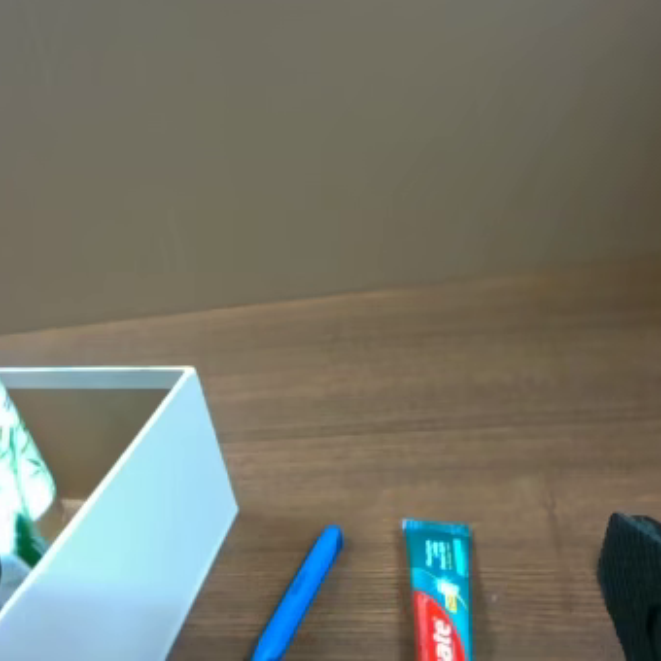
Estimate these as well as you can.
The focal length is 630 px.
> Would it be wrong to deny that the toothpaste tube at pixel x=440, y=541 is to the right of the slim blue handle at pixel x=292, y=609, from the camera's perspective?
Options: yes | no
yes
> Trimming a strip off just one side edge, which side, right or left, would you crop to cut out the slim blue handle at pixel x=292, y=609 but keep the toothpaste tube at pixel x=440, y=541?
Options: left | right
left
